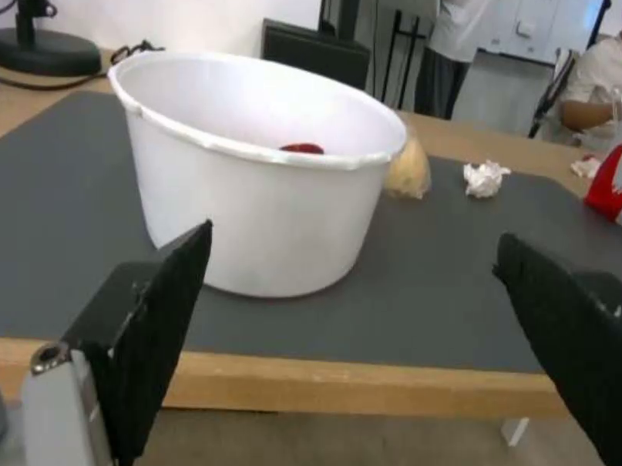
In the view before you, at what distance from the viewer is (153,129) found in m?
0.226

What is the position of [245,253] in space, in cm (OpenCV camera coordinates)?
(-4.2, 1.0, 24.6)

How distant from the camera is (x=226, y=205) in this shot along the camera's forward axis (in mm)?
230

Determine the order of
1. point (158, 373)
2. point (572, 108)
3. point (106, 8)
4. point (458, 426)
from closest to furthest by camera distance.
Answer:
point (158, 373) → point (106, 8) → point (458, 426) → point (572, 108)

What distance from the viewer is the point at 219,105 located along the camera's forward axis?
391 millimetres

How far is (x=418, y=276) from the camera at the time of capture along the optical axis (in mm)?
334

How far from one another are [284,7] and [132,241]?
2.007 feet

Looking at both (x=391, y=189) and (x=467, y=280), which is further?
(x=391, y=189)

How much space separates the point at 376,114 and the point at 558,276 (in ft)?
0.890

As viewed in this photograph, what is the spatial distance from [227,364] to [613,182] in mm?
606

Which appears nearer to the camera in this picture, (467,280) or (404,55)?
(467,280)

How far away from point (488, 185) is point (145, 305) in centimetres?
50.4

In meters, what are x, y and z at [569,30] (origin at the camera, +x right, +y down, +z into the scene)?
(2.125, -1.252, 3.008)

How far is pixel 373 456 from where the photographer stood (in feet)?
3.682

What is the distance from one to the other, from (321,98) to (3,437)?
1.171ft

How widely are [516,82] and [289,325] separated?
3.576 m

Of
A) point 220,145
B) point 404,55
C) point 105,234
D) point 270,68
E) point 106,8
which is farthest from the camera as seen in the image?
point 404,55

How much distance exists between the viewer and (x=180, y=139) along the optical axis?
21.6 cm

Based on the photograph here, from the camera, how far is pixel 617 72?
1.993 meters

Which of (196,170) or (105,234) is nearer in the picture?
(196,170)

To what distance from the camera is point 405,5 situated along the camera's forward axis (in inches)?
73.41

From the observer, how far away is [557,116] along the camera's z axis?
7.037 ft

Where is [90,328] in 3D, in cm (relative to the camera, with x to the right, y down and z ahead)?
(-4.7, 1.5, 8.1)
